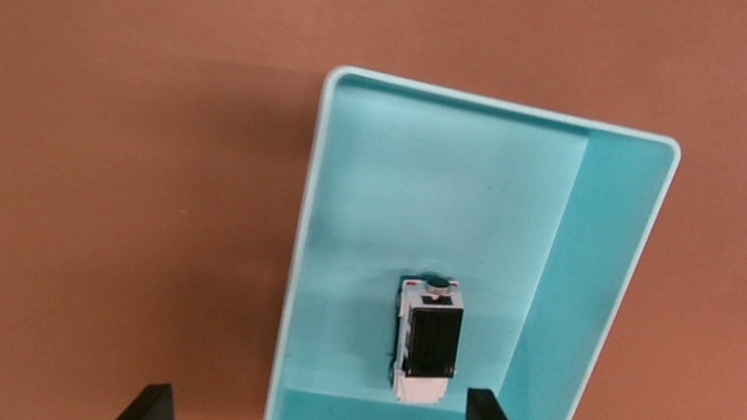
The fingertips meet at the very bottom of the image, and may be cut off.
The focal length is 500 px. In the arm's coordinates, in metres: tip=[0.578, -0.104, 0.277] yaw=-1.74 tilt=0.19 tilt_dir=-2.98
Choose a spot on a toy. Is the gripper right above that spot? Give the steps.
Toy: at (430, 340)
Going straight down, the gripper lands at: (321, 196)
Offset right in the picture ≈ 0.089 m
Offset up in the picture ≈ -0.116 m
Picture right, in the arm's axes = (cos(yaw), sin(yaw)) = (cos(-1.74), sin(-1.74)) = (-0.168, -0.986)
Picture up, in the arm's axes = (-sin(yaw), cos(yaw)) = (0.986, -0.168)
Move = offset right · picture right + offset up · picture up = 0.089 · (-0.168, -0.986) + (-0.116) · (0.986, -0.168) = (-0.129, -0.068) m
Target = tip + move = (0.578, -0.104) + (-0.129, -0.068) = (0.449, -0.172) m
Length of the move = √((-0.129)² + (-0.068)²) = 0.146 m
Lined up (within 0.02 m)? 0.146 ≥ 0.02, so no
